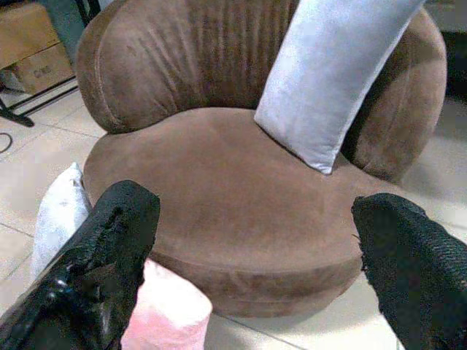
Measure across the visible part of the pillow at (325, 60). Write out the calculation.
Actual size ≈ 21.3 cm
Endpoints: (284, 38), (371, 85)
Size in the image = sqrt((371 - 284)^2 + (85 - 38)^2) = 99 px
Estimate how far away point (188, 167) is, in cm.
67.2
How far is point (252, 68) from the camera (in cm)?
84.0
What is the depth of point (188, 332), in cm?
48.8
